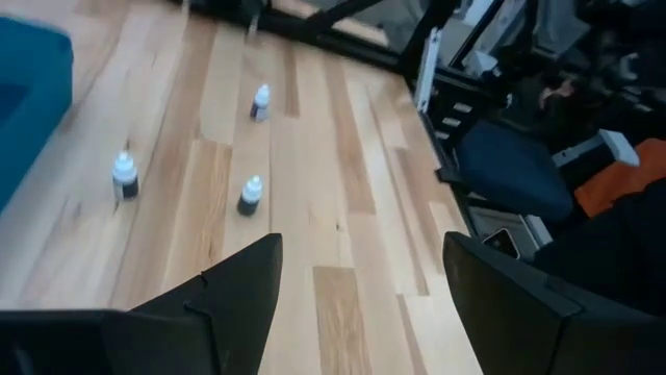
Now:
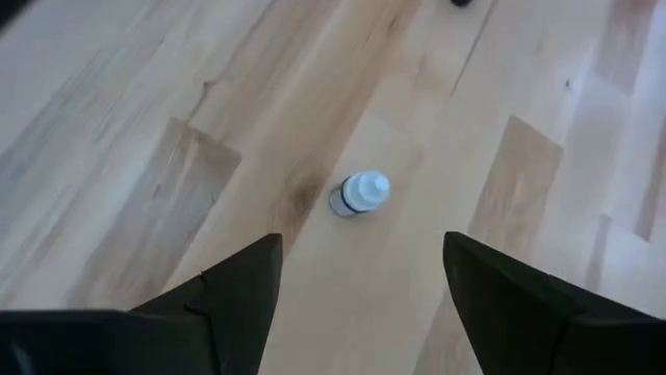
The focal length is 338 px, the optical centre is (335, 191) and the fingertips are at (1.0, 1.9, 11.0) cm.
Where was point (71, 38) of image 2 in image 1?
out of view
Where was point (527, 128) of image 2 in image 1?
[326, 269]
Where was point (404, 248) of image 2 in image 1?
out of view
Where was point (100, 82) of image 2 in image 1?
out of view
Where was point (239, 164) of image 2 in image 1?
out of view
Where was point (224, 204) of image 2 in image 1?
out of view
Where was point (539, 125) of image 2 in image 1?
[331, 262]
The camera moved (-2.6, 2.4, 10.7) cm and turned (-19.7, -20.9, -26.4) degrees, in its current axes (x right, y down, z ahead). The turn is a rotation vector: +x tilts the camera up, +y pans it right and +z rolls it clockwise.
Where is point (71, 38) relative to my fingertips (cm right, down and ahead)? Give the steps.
In image 1: out of view, so can't triangulate
Estimated depth ≈ 16.4 cm
Right of the camera ≈ -13.0 cm
Down from the camera ≈ -7.5 cm
From the fingertips = (right, down, depth) - fingertips = (-13.0, -7.5, 16.4) - (1.0, 1.9, 11.0) = (-14.0, -9.4, 5.4) cm
Would the fingertips close on that exact spot? no
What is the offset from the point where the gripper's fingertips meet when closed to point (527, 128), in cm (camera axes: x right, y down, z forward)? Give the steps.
In image 1: (326, 269)
Lens distortion: small
With the camera's turn undone = (326, 269) rotated by (19.7, 20.9, 26.4) degrees = (441, 172)
Shift in x = 441 - 527 = -86 px
Pixels from centre = 441 - 335 = 106 px
Depth = (focal length · move right - pixels from centre · move ahead) / shift = (338 · (-2.6) - 106 · 10.7) / (-86) = (-878.8 - 1134.2) / (-86) = -2013 / (-86) = 23.4 cm
Right of the camera = (x - centre x) · depth / focal length = (527 - 335) · 23.4 / 338 = 13.3 cm
Down from the camera = (y - centre y) · depth / focal length = (128 - 191) · 23.4 / 338 = -4.4 cm
From the fingertips = (right, down, depth) - fingertips = (13.3, -4.4, 23.4) - (1.0, 1.9, 11.0) = (12.3, -6.3, 12.4) cm
Would the fingertips close on that exact spot? no
